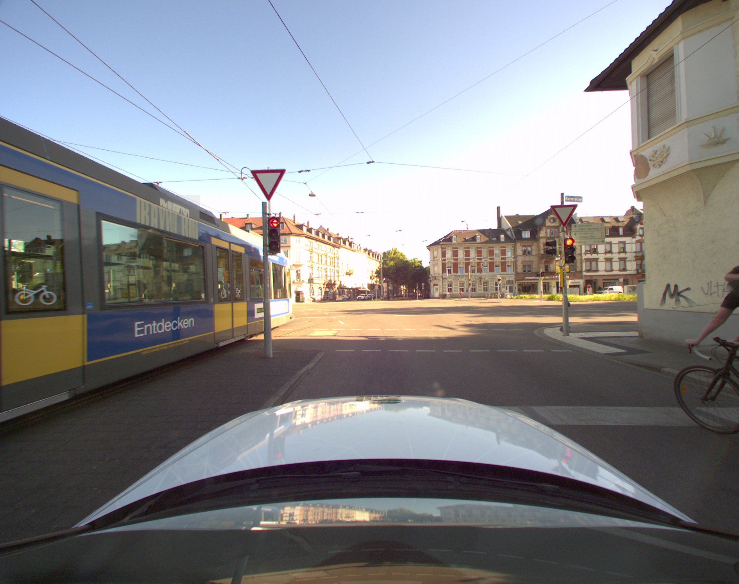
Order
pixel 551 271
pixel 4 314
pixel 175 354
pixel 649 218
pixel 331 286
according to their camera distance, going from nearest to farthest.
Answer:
pixel 4 314 → pixel 175 354 → pixel 649 218 → pixel 551 271 → pixel 331 286

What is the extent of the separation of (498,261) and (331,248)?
40.2m

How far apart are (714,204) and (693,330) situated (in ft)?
17.9

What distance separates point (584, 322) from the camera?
11604 mm

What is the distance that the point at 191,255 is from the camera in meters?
5.51

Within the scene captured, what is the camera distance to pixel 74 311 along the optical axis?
327cm

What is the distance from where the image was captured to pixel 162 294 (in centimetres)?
748

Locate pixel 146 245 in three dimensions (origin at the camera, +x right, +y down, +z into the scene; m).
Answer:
(-5.74, -1.11, 6.97)

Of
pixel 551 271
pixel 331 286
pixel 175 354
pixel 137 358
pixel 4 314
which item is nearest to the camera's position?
pixel 4 314

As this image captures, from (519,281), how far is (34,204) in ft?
209

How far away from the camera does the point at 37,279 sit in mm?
2934

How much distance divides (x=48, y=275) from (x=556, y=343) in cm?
1021

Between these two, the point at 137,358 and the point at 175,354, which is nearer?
the point at 137,358

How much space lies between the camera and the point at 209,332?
590 cm

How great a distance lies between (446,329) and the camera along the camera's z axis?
10.8 meters

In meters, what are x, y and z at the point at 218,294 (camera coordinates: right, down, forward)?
(-3.51, 0.09, 6.21)

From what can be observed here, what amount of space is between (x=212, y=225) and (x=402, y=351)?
5.44 metres

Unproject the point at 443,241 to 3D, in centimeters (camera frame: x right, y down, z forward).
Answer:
(1445, -1011, 5786)

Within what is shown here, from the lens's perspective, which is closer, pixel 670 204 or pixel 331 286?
pixel 670 204

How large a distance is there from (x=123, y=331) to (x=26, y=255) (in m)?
1.34

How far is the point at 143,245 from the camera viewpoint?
6898mm

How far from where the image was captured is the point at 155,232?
14.9ft

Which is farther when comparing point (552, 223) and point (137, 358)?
point (552, 223)
